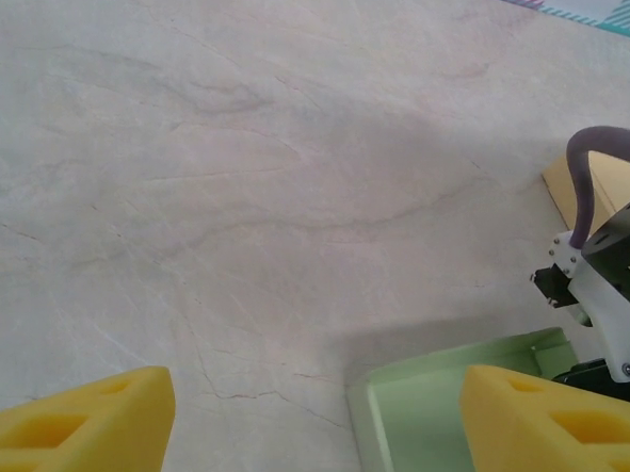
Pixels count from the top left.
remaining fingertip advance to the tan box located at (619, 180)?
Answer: That'd be 10.1in.
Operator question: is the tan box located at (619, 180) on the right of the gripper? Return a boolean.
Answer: true
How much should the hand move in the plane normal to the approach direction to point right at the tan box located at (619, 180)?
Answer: The gripper should go 9.9in right and 1.6in down.
